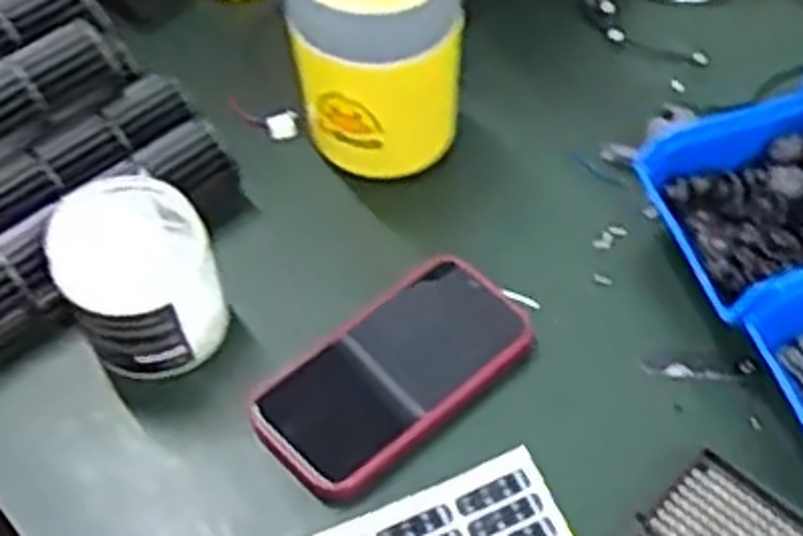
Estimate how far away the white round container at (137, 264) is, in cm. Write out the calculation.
Opposite edges: (87, 182), (195, 367)
True span parallel to the image plane ≈ 11.3 cm
Span in the image = √((195 − 87)² + (367 − 182)²) = 214 px
Focal length ≈ 1120 px
Distance = focal length × true span / span in the image = 1120 × 11.3 / 214 = 59.1 cm
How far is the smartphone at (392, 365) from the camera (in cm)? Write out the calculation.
Opposite edges: (283, 465), (498, 286)
True span parallel to the image plane ≈ 15.1 cm
Span in the image = √((498 − 283)² + (465 − 286)²) = 280 px
Distance = focal length × true span / span in the image = 1120 × 15.1 / 280 = 60.4 cm
